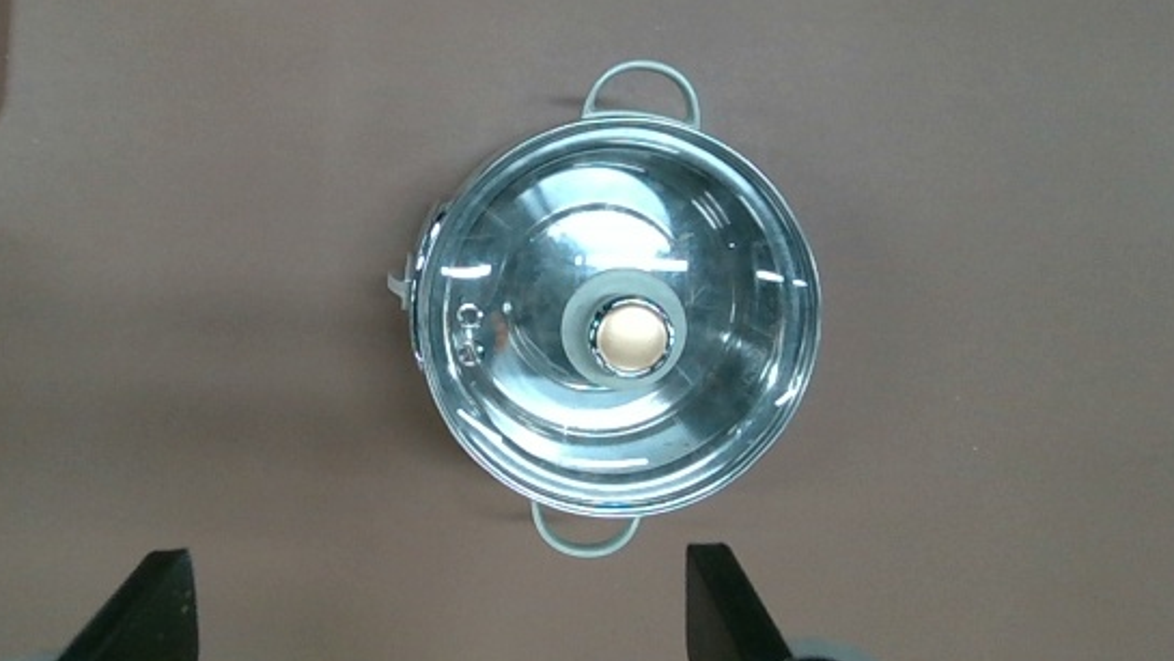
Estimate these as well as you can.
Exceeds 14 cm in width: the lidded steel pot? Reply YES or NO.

YES

